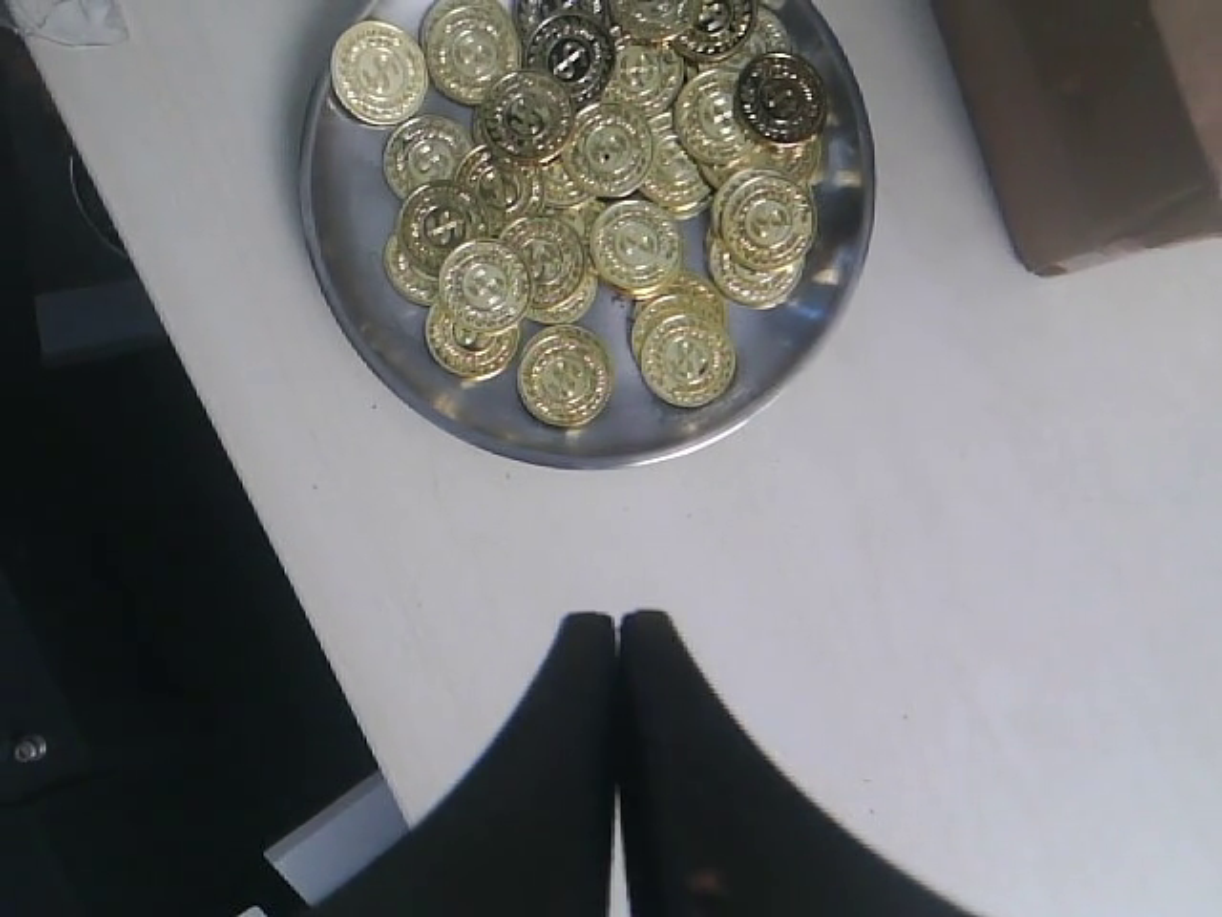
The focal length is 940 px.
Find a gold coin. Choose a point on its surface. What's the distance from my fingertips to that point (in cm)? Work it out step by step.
Where the fingertips would meet: pixel (620, 685), depth ≈ 12.0 cm
Gold coin: pixel (379, 75), depth ≈ 33.2 cm
Forward = object depth - fingertip depth = 33.2 - 12.0 = 21.2 cm
Right of the fingertips ≈ -8.2 cm
Down from the fingertips ≈ -15.5 cm
Total distance = √(forward² + right² + down²) = √(21.2² + (-8.2)² + (-15.5)²) = 27.5 cm
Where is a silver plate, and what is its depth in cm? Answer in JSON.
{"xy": [350, 209], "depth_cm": 33.6}
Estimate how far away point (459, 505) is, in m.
0.34
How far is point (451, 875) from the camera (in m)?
0.06
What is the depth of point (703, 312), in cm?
34.2
